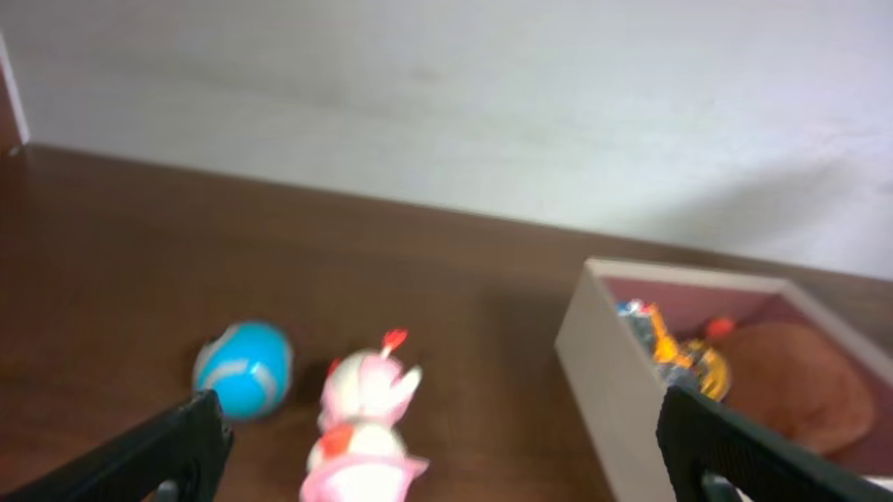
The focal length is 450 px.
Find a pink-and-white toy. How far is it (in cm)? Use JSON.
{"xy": [367, 389], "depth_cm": 27.4}
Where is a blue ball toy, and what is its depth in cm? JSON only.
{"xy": [243, 363], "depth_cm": 26.7}
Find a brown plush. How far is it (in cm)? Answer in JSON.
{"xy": [798, 391], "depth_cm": 30.3}
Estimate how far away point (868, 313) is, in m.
0.572
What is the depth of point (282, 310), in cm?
39.7
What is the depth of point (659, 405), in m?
0.251
